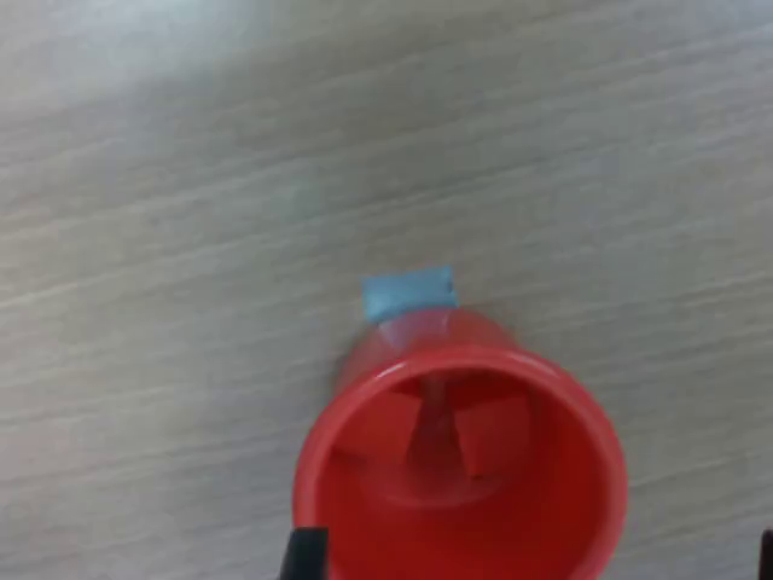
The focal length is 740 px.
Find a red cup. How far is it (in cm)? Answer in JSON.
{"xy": [460, 459], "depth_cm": 28.1}
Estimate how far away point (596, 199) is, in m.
0.27
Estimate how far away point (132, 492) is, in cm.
28.6
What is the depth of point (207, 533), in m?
0.29
